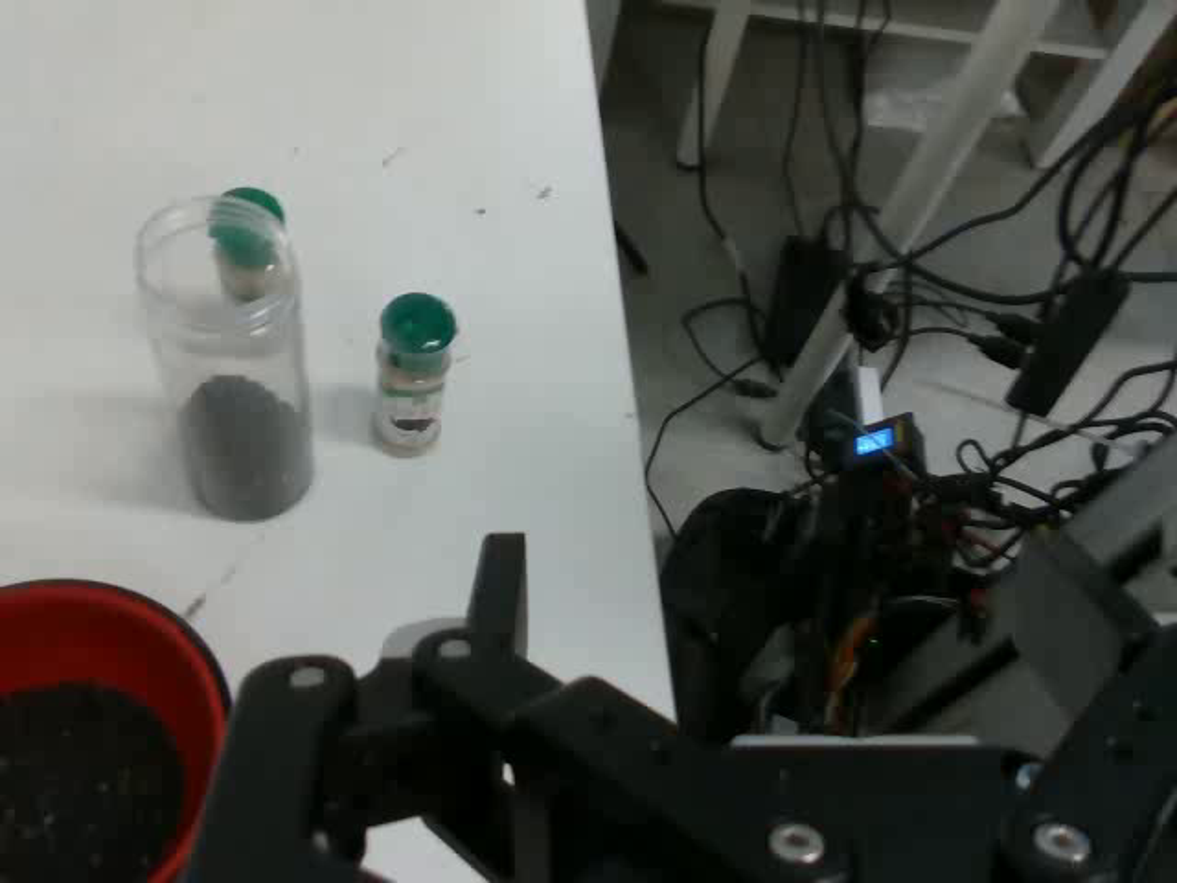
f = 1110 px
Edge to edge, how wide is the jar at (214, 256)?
5.9 centimeters
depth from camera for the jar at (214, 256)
43.7 centimeters
